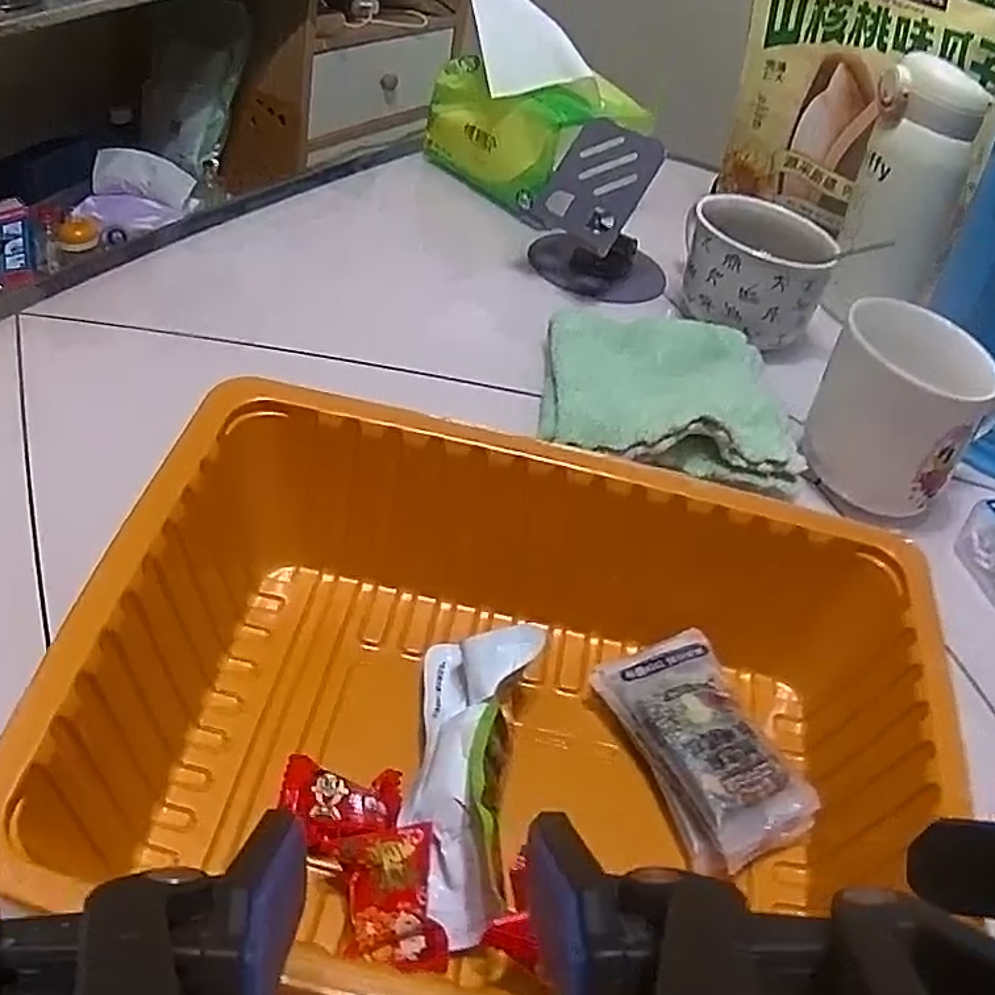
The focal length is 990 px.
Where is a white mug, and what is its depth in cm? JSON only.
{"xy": [910, 387], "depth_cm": 39.4}
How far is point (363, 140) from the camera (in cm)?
123.7
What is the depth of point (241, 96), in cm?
114.4
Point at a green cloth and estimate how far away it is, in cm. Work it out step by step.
Position in the image: (669, 392)
Opposite edges: (546, 361), (788, 420)
Size in pixels = √((788 - 546)² + (420 - 361)²) = 249 px
Actual size ≈ 12.5 cm
Distance from the camera = focal length · actual size / size in pixels = 990 · 12.5 / 249 = 49.7 cm
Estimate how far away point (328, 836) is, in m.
0.292
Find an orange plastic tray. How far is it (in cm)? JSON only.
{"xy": [259, 612], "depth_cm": 36.6}
